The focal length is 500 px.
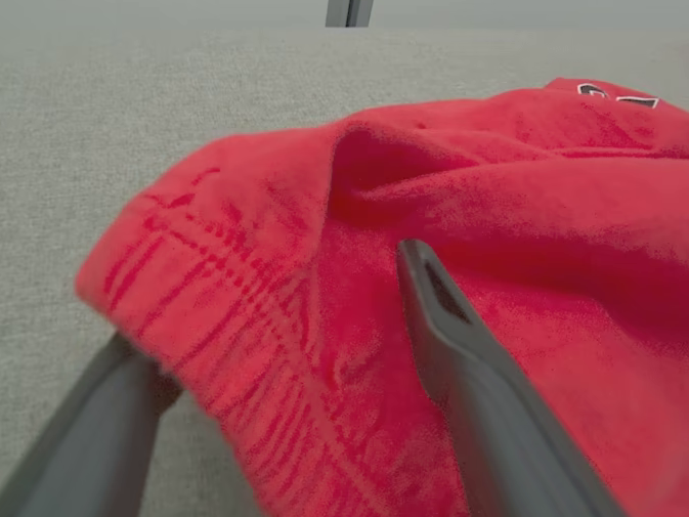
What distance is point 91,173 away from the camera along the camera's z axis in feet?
0.71

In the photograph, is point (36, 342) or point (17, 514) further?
point (36, 342)

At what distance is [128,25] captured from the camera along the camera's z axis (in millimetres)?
607

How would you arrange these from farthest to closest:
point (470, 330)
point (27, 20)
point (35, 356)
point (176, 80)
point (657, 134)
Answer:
point (27, 20) → point (176, 80) → point (657, 134) → point (35, 356) → point (470, 330)

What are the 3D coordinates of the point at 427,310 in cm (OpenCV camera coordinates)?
(1.4, 0.9, 8.6)

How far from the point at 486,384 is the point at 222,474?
0.10 metres

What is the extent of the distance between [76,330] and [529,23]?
31.46 inches

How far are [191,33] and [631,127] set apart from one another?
0.951ft

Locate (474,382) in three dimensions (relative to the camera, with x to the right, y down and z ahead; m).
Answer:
(0.018, 0.018, 0.074)

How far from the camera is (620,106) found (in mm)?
189

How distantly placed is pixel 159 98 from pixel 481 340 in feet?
0.81

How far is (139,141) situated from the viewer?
0.24 m

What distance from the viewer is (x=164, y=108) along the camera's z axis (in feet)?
0.85

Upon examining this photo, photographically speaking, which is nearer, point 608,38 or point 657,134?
point 657,134

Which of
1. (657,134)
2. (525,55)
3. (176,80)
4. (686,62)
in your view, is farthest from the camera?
(686,62)

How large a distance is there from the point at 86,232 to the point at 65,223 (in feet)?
0.04

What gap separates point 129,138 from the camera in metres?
0.24

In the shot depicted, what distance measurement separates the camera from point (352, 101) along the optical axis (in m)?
0.28

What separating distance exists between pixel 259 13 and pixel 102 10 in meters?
0.20

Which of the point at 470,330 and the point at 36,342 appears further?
the point at 36,342

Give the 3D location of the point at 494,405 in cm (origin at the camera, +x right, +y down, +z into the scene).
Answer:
(2.0, 2.0, 7.1)

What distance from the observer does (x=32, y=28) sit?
57.8cm

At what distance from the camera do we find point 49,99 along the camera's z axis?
0.841 feet
